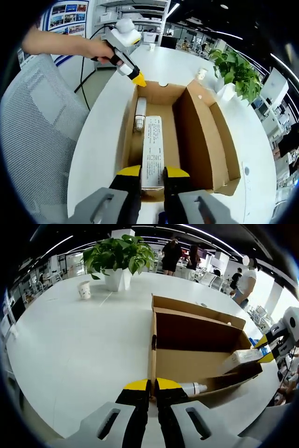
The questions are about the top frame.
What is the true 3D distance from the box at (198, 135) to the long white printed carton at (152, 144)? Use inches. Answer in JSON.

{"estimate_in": 5.1}

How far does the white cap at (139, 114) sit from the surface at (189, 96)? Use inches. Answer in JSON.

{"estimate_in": 6.0}

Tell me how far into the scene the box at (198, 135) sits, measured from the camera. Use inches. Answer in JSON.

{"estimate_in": 8.0}

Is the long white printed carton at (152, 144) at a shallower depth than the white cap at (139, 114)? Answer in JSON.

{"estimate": true}

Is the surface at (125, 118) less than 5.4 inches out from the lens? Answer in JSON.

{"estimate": false}

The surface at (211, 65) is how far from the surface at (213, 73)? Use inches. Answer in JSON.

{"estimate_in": 20.0}

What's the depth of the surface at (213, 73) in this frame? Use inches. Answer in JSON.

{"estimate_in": 31.7}

